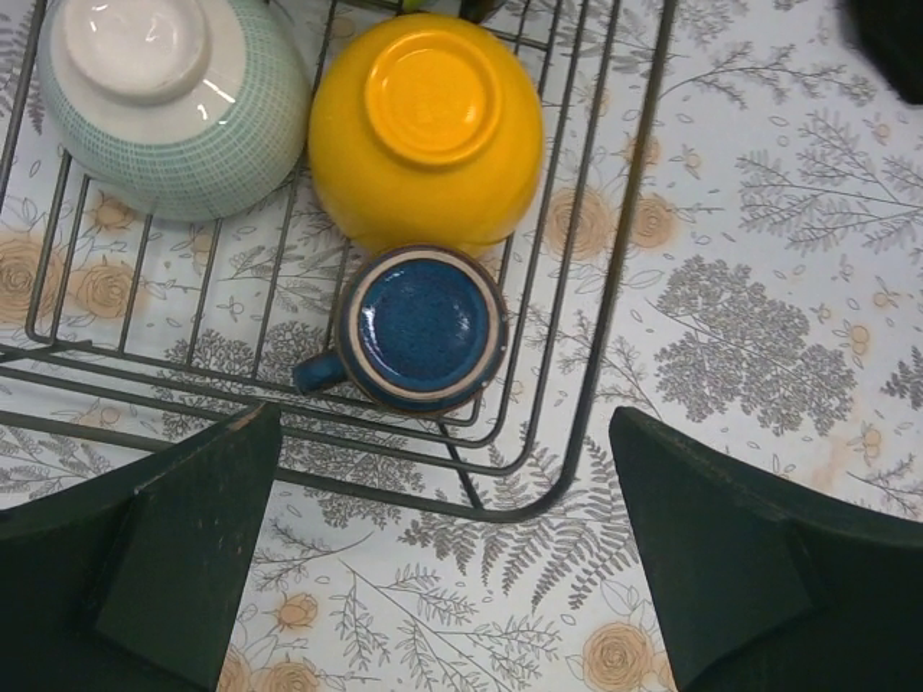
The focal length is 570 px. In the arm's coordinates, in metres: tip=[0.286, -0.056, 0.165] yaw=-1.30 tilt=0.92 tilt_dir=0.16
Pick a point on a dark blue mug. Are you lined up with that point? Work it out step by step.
Dark blue mug: pixel (421, 332)
Spot straight below the gripper: (428, 409)
Offset right in the image ≈ -0.003 m
Offset up in the image ≈ 0.026 m
Image right, in the arm's axes = (cos(yaw), sin(yaw)) = (cos(-1.30), sin(-1.30)) = (0.267, -0.964)
Image up, in the arm's axes = (-sin(yaw), cos(yaw)) = (0.964, 0.267)
Move = offset right · image right + offset up · image up = -0.003 · (0.267, -0.964) + 0.026 · (0.964, 0.267) = (0.024, 0.010) m
Goal = tip + move = (0.286, -0.056) + (0.024, 0.010) = (0.310, -0.046) m
Length of the move = √(0.024² + 0.010²) = 0.026 m
Lined up (within 0.02 m)? 0.026 ≥ 0.02, so no
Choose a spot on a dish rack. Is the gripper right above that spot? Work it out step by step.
Dish rack: pixel (107, 371)
Spot straight below the gripper: (428, 409)
Offset right in the image ≈ -0.148 m
Offset up in the image ≈ 0.012 m
Image right, in the arm's axes = (cos(yaw), sin(yaw)) = (cos(-1.30), sin(-1.30)) = (0.267, -0.964)
Image up, in the arm's axes = (-sin(yaw), cos(yaw)) = (0.964, 0.267)
Move = offset right · image right + offset up · image up = -0.148 · (0.267, -0.964) + 0.012 · (0.964, 0.267) = (-0.028, 0.146) m
Goal = tip + move = (0.286, -0.056) + (-0.028, 0.146) = (0.258, 0.090) m
Length of the move = √((-0.028)² + 0.146²) = 0.149 m
Lined up (within 0.02 m)? 0.149 ≥ 0.02, so no
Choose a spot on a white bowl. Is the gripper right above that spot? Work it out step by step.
White bowl: pixel (175, 97)
Spot straight below the gripper: (428, 409)
Offset right in the image ≈ -0.092 m
Offset up in the image ≈ 0.113 m
Image right, in the arm's axes = (cos(yaw), sin(yaw)) = (cos(-1.30), sin(-1.30)) = (0.267, -0.964)
Image up, in the arm's axes = (-sin(yaw), cos(yaw)) = (0.964, 0.267)
Move = offset right · image right + offset up · image up = -0.092 · (0.267, -0.964) + 0.113 · (0.964, 0.267) = (0.084, 0.119) m
Goal = tip + move = (0.286, -0.056) + (0.084, 0.119) = (0.370, 0.063) m
Length of the move = √(0.084² + 0.119²) = 0.146 m
Lined up (within 0.02 m)? 0.146 ≥ 0.02, so no
